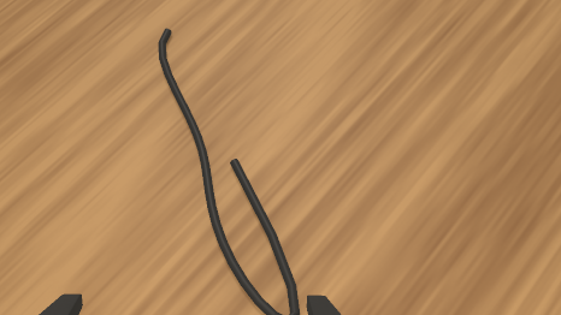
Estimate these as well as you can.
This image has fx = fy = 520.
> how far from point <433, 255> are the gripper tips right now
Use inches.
around 4.2 in
